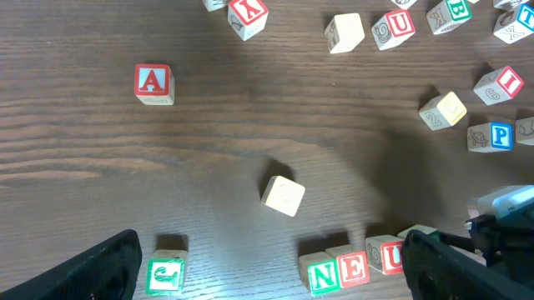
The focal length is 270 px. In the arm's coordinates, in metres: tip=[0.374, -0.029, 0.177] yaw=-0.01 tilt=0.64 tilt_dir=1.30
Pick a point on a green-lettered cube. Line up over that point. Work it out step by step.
Green-lettered cube: pixel (168, 266)
Where the gripper would land: (232, 210)
Error right in the picture: about -0.055 m
Error up in the picture: about -0.045 m
Picture right, in the arm's axes = (cos(yaw), sin(yaw)) = (cos(-0.01), sin(-0.01)) = (1.000, -0.010)
Picture up, in the arm's axes = (-sin(yaw), cos(yaw)) = (0.010, 1.000)
Move = error right * picture right + error up * picture up = -0.055 * (1.000, -0.010) + (-0.045) * (0.010, 1.000) = (-0.055, -0.044) m
Goal = tip + move = (0.374, -0.029) + (-0.055, -0.044) = (0.319, -0.073) m
Distance to move = sqrt((-0.055)^2 + (-0.044)^2) = 0.070 m
Lined up already (within 0.02 m)? 0.070 >= 0.02, so no
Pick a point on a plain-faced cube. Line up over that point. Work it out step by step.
Plain-faced cube: pixel (344, 32)
Where the gripper would land: (232, 210)
Error right in the picture: about 0.109 m
Error up in the picture: about 0.188 m
Picture right, in the arm's axes = (cos(yaw), sin(yaw)) = (cos(-0.01), sin(-0.01)) = (1.000, -0.010)
Picture up, in the arm's axes = (-sin(yaw), cos(yaw)) = (0.010, 1.000)
Move = error right * picture right + error up * picture up = 0.109 * (1.000, -0.010) + 0.188 * (0.010, 1.000) = (0.111, 0.187) m
Goal = tip + move = (0.374, -0.029) + (0.111, 0.187) = (0.485, 0.158) m
Distance to move = sqrt(0.111^2 + 0.187^2) = 0.217 m
Lined up already (within 0.02 m)? 0.217 >= 0.02, so no
